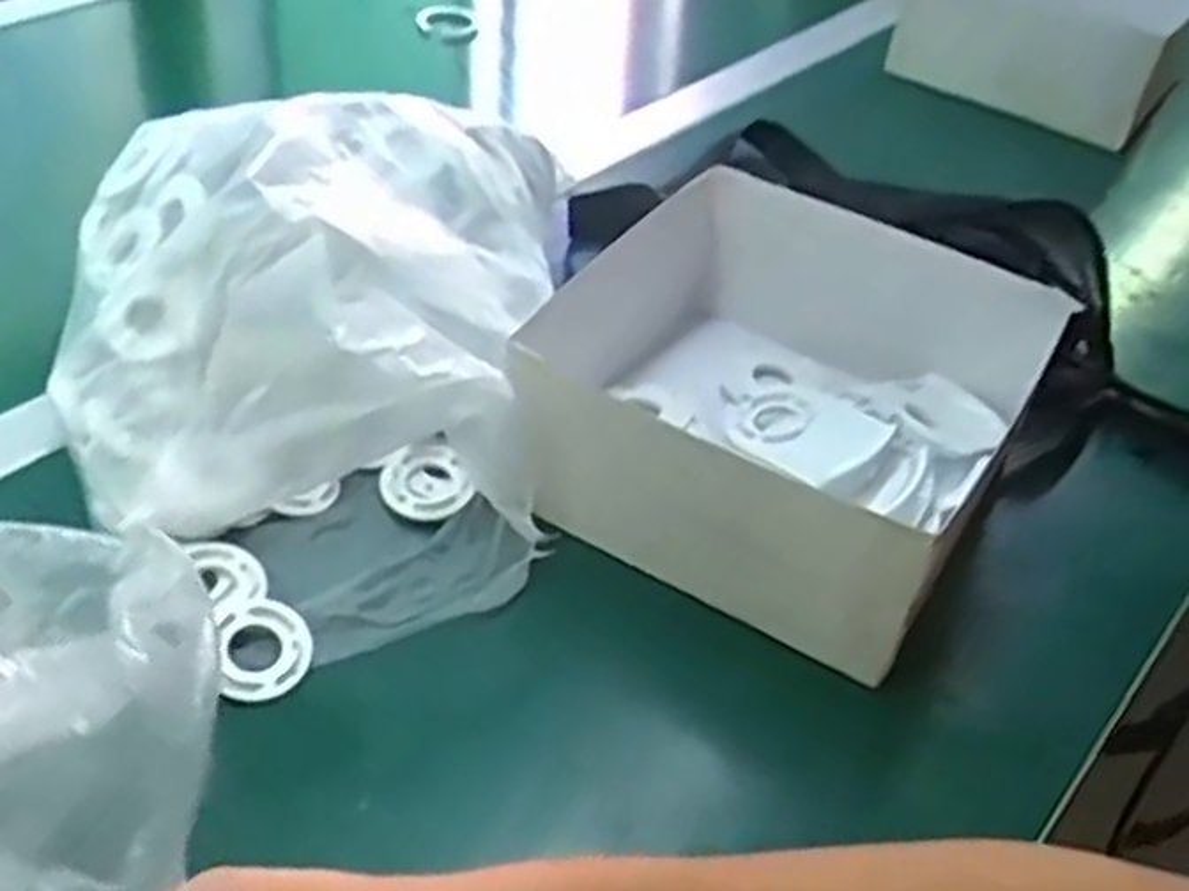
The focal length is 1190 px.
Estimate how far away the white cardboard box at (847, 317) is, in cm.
57.4
